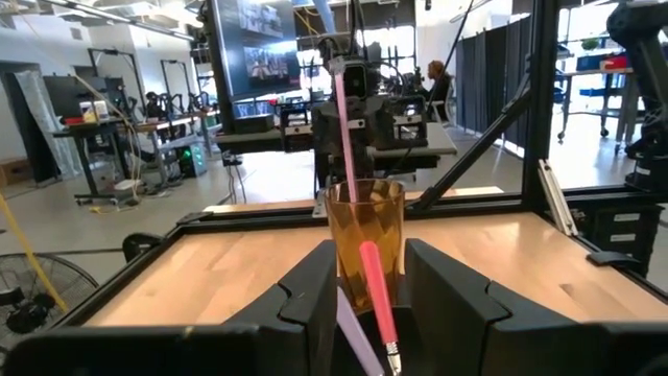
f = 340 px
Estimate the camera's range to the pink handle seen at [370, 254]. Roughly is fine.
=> ~33 cm
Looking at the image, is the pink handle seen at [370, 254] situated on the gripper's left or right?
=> right
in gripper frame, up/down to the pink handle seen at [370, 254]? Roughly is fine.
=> down by 11 cm
